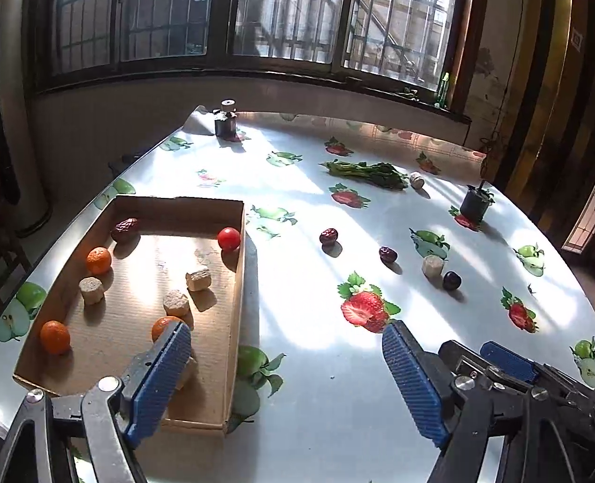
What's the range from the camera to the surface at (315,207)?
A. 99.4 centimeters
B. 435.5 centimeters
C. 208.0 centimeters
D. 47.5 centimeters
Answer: D
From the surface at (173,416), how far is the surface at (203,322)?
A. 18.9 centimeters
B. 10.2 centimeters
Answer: B
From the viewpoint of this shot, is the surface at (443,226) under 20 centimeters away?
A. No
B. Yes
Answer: A
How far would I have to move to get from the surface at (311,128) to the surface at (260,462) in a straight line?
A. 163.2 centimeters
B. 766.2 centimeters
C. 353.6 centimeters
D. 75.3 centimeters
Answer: D
